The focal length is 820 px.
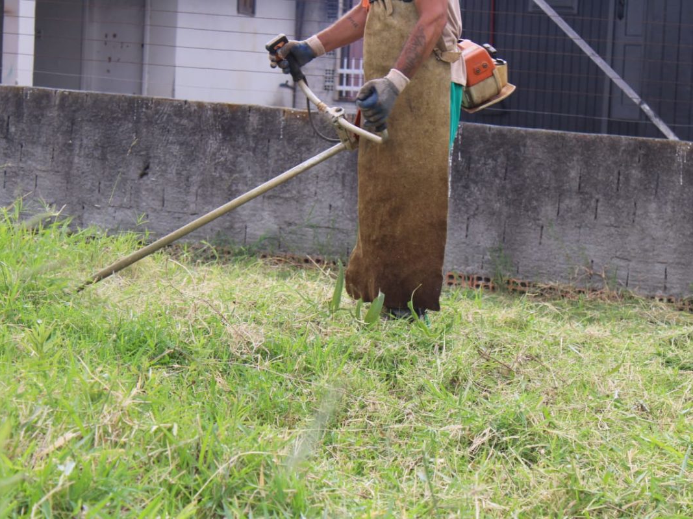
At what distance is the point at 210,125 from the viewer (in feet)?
18.3

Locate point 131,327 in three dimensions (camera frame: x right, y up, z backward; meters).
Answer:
(-0.79, -0.25, -3.02)

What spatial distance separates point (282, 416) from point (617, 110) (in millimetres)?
7047

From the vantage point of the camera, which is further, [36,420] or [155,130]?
[155,130]

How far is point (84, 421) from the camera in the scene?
6.82 ft

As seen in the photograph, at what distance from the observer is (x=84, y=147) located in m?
5.61

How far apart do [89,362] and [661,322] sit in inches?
134

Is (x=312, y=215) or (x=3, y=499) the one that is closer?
(x=3, y=499)

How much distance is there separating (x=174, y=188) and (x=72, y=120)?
834 mm

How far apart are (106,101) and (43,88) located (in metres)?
0.41

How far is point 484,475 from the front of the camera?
230cm

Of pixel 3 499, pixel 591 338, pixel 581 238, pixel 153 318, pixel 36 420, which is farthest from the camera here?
pixel 581 238

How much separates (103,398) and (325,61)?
35.4ft

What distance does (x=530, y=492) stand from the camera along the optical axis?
7.29ft

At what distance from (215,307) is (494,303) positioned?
1.97m

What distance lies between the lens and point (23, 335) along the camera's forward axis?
2.74 m

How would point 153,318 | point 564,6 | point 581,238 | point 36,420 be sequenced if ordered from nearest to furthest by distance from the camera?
point 36,420 → point 153,318 → point 581,238 → point 564,6

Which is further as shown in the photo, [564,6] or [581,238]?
[564,6]

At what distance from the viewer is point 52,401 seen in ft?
7.02

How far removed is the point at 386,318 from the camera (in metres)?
3.57

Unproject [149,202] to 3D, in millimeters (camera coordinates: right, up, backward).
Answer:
(-1331, 385, -5585)

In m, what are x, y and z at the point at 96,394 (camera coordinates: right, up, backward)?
(-0.68, -0.37, -2.26)

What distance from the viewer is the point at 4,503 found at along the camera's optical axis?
5.25 ft
